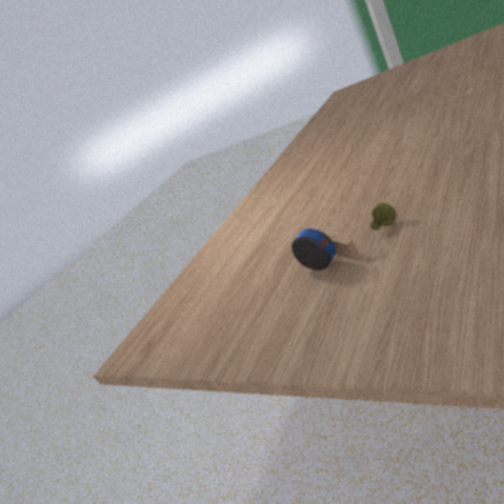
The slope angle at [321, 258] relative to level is 90 deg.
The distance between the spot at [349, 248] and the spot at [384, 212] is 4.4 inches.
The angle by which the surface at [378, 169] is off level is 0 deg.
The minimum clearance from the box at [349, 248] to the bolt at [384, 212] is 2.3 inches.
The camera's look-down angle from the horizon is 24 deg.
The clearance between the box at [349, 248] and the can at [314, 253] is 0.3 inches.
